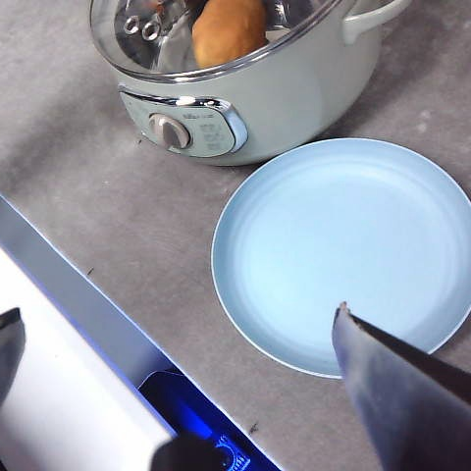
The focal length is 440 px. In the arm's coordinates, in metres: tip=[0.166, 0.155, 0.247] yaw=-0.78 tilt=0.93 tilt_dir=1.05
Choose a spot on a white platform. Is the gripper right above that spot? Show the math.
White platform: at (60, 383)
Spot straight below the gripper: (282, 420)
Error right in the image: about -0.203 m
Error up in the image: about 0.039 m
Image right, in the arm's axes = (cos(yaw), sin(yaw)) = (cos(-0.78), sin(-0.78)) = (0.711, -0.703)
Image up, in the arm's axes = (-sin(yaw), cos(yaw)) = (0.703, 0.711)
Move = error right * image right + error up * image up = -0.203 * (0.711, -0.703) + 0.039 * (0.703, 0.711) = (-0.117, 0.170) m
New position = tip + move = (0.166, 0.155) + (-0.117, 0.170) = (0.049, 0.325) m
Length of the move = sqrt((-0.117)^2 + 0.170^2) = 0.206 m
Lined up (within 0.02 m)? 0.206 >= 0.02, so no
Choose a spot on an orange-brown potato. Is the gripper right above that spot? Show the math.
Orange-brown potato: at (231, 29)
Spot straight below the gripper: (282, 420)
Error right in the image: about 0.003 m
Error up in the image: about 0.298 m
Image right, in the arm's axes = (cos(yaw), sin(yaw)) = (cos(-0.78), sin(-0.78)) = (0.711, -0.703)
Image up, in the arm's axes = (-sin(yaw), cos(yaw)) = (0.703, 0.711)
Move = error right * image right + error up * image up = 0.003 * (0.711, -0.703) + 0.298 * (0.703, 0.711) = (0.212, 0.210) m
New position = tip + move = (0.166, 0.155) + (0.212, 0.210) = (0.378, 0.365) m
Length of the move = sqrt(0.212^2 + 0.210^2) = 0.298 m
Lined up (within 0.02 m)? 0.298 >= 0.02, so no
